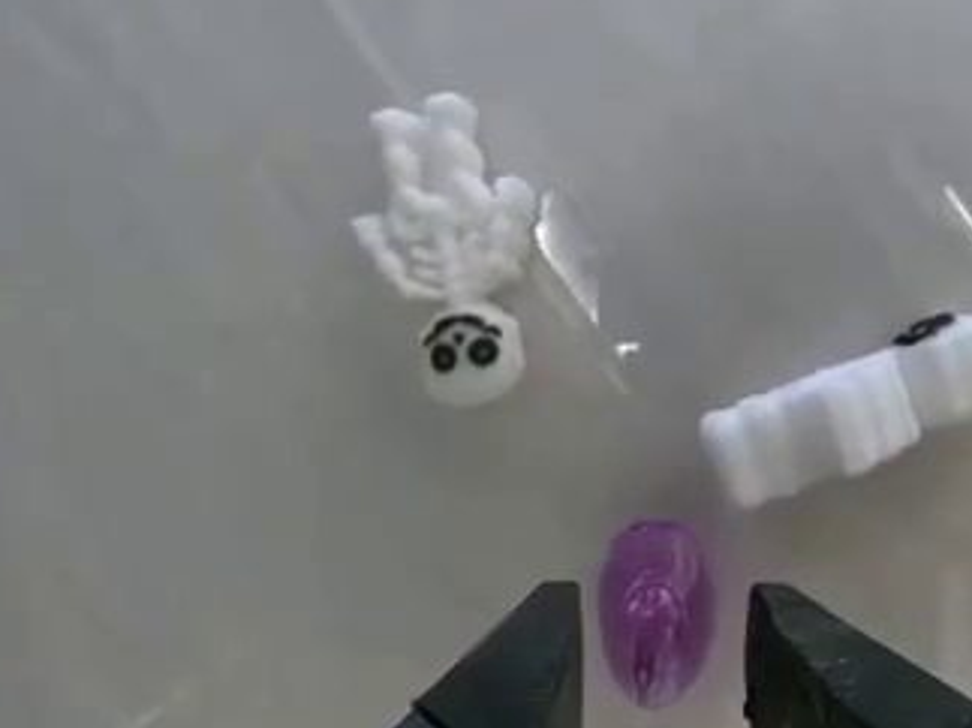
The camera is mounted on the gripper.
**Please estimate the fingertips' distance from the tiny purple plastic trinket near column 654, row 582. Roughly is fine. Reply in plain English.**
1 cm away.

